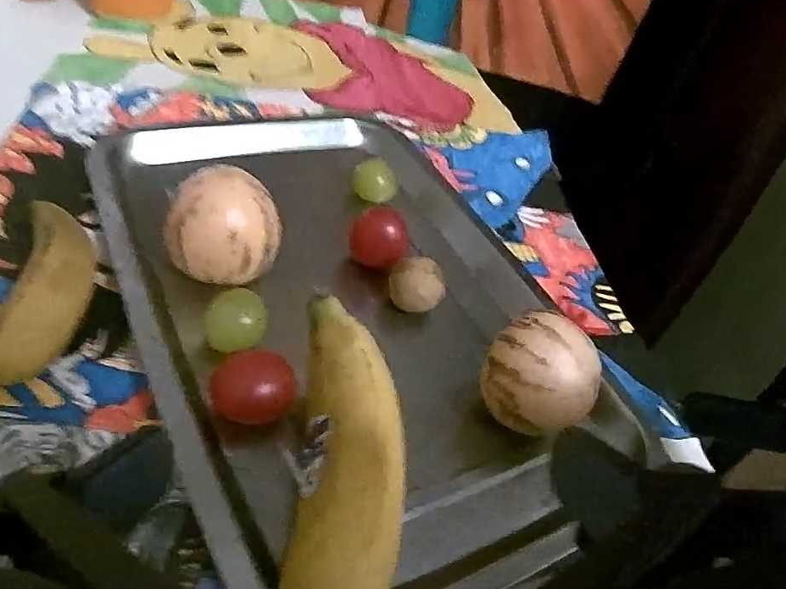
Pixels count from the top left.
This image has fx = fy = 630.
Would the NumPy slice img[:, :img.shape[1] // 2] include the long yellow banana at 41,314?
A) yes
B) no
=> A)
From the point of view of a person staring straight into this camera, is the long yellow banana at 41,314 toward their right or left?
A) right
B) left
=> A)
